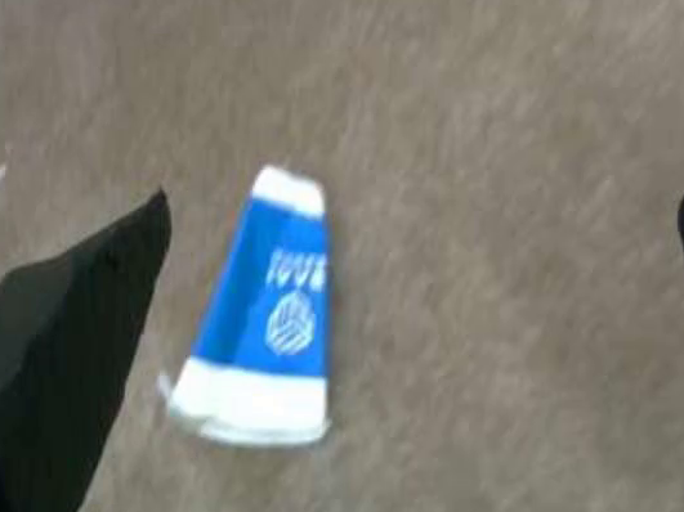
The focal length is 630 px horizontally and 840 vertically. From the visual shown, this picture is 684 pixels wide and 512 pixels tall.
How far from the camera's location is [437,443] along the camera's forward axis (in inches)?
13.66

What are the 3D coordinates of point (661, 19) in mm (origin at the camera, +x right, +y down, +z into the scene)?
(187, -104, 351)

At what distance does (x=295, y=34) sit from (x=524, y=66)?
0.182 metres

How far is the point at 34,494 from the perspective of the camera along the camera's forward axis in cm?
8.1

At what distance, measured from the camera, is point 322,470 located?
0.373 metres

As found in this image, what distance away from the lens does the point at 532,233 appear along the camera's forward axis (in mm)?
354

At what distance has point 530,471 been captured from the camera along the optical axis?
1.054 ft

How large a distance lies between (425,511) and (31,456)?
28.5 cm

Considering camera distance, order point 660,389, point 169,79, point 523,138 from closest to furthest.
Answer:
1. point 660,389
2. point 523,138
3. point 169,79

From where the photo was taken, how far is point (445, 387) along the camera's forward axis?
35.3 cm

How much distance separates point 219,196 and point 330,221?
0.318ft

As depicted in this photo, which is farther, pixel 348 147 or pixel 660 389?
pixel 348 147

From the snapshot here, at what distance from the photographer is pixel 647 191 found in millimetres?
330

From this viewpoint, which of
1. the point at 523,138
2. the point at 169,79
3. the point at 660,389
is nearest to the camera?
the point at 660,389

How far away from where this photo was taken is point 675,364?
0.994 feet

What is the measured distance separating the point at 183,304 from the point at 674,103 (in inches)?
13.09

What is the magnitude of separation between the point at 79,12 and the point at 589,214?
0.504 metres

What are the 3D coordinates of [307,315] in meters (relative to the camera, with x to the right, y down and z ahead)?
(-0.020, 0.026, 0.376)

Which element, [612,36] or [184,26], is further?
[184,26]

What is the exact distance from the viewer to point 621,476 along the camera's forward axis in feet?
0.989

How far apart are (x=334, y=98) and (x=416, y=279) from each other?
0.415ft

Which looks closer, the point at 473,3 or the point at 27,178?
the point at 473,3

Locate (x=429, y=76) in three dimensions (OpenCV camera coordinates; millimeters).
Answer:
(59, -91, 412)
